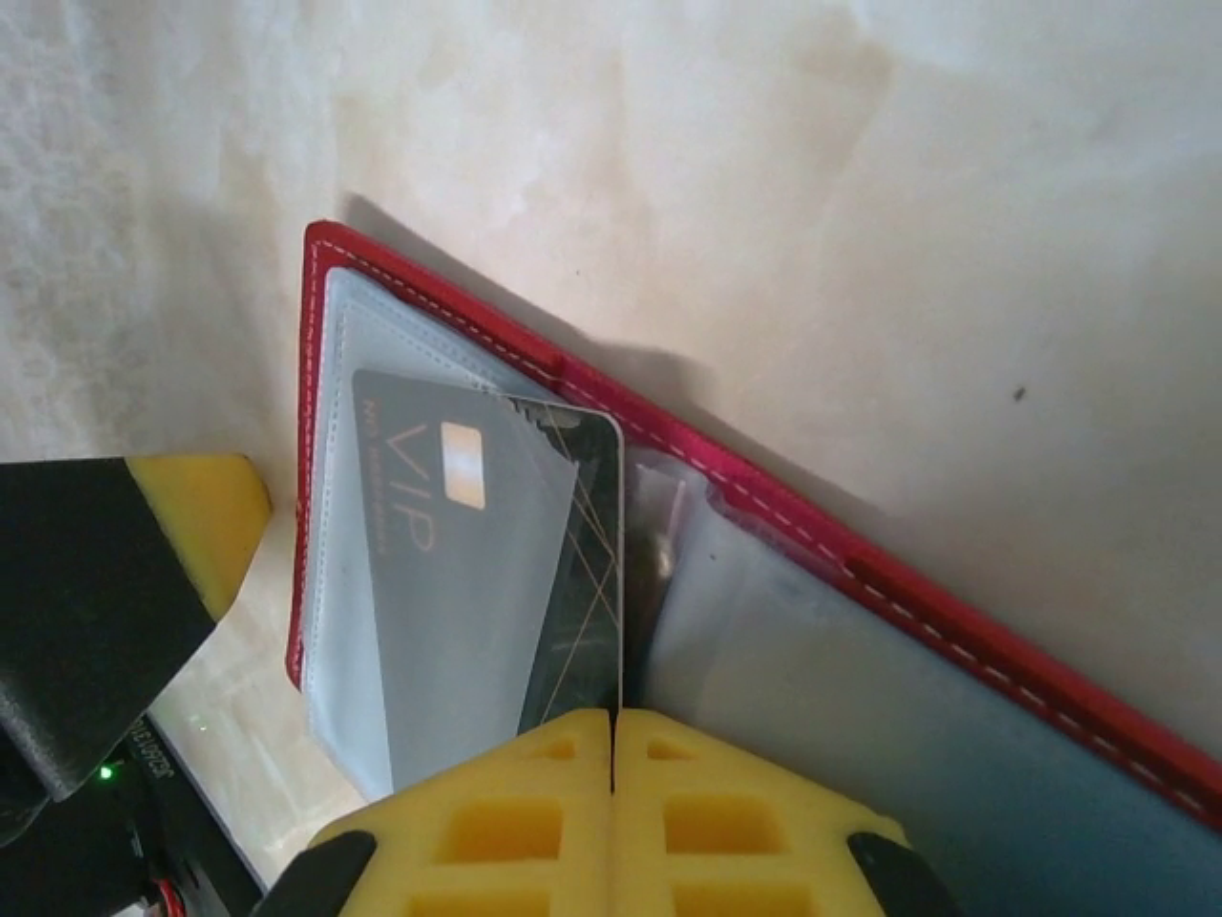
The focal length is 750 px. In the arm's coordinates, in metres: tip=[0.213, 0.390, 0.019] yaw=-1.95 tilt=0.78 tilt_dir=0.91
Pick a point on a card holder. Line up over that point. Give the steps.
Card holder: at (1020, 772)
Spot straight below the gripper: (656, 724)
Error right in the image ≈ 0.042 m
Error up in the image ≈ 0.014 m (measured parallel to the ground, though from here the point appears below the landing spot)
Image right, in the arm's axes = (cos(yaw), sin(yaw)) = (cos(-1.95), sin(-1.95)) = (-0.370, -0.929)
Image up, in the arm's axes = (-sin(yaw), cos(yaw)) = (0.929, -0.370)
Move = error right × image right + error up × image up = 0.042 × (-0.370, -0.929) + 0.014 × (0.929, -0.370) = (-0.003, -0.044) m
Goal = tip + move = (0.213, 0.390) + (-0.003, -0.044) = (0.210, 0.346) m
Distance to move = √((-0.003)² + (-0.044)²) = 0.044 m
Already lined up (within 0.02 m)? 0.044 ≥ 0.02, so no
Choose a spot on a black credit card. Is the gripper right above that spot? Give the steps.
Black credit card: at (489, 491)
Spot straight below the gripper: (656, 724)
Error right in the image ≈ -0.030 m
Error up in the image ≈ 0.027 m
Image right, in the arm's axes = (cos(yaw), sin(yaw)) = (cos(-1.95), sin(-1.95)) = (-0.370, -0.929)
Image up, in the arm's axes = (-sin(yaw), cos(yaw)) = (0.929, -0.370)
Move = error right × image right + error up × image up = -0.030 × (-0.370, -0.929) + 0.027 × (0.929, -0.370) = (0.036, 0.018) m
Goal = tip + move = (0.213, 0.390) + (0.036, 0.018) = (0.249, 0.408) m
Distance to move = √(0.036² + 0.018²) = 0.040 m
Lined up (within 0.02 m)? 0.040 ≥ 0.02, so no
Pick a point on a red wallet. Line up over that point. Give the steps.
Red wallet: at (837, 554)
Spot straight below the gripper: (656, 724)
Error right in the image ≈ 0.024 m
Error up in the image ≈ 0.030 m
Image right, in the arm's axes = (cos(yaw), sin(yaw)) = (cos(-1.95), sin(-1.95)) = (-0.370, -0.929)
Image up, in the arm's axes = (-sin(yaw), cos(yaw)) = (0.929, -0.370)
Move = error right × image right + error up × image up = 0.024 × (-0.370, -0.929) + 0.030 × (0.929, -0.370) = (0.019, -0.033) m
Goal = tip + move = (0.213, 0.390) + (0.019, -0.033) = (0.232, 0.357) m
Distance to move = √(0.019² + (-0.033)²) = 0.038 m
Already lined up (within 0.02 m)? 0.038 ≥ 0.02, so no
